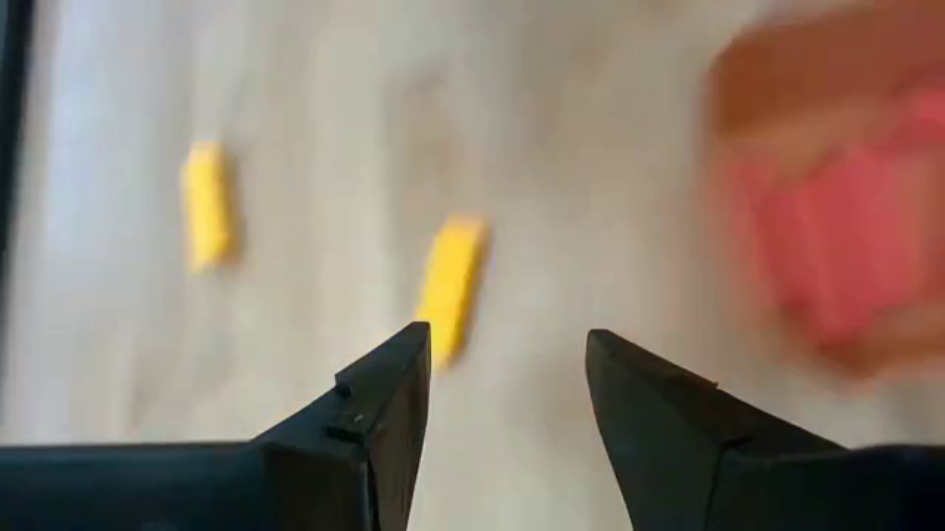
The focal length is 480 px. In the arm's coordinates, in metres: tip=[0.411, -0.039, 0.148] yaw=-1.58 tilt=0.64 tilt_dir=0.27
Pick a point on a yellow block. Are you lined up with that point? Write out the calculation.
Yellow block: pixel (204, 170)
Spot straight below the gripper: (555, 380)
Offset right in the image ≈ -0.222 m
Offset up in the image ≈ 0.136 m
Image right, in the arm's axes = (cos(yaw), sin(yaw)) = (cos(-1.58), sin(-1.58)) = (-0.009, -1.000)
Image up, in the arm's axes = (-sin(yaw), cos(yaw)) = (1.000, -0.009)
Move = offset right * image right + offset up * image up = -0.222 * (-0.009, -1.000) + 0.136 * (1.000, -0.009) = (0.138, 0.221) m
Target = tip + move = (0.411, -0.039) + (0.138, 0.221) = (0.549, 0.182) m
Distance to move = sqrt(0.138^2 + 0.221^2) = 0.261 m
Lined up (within 0.02 m)? 0.261 >= 0.02, so no
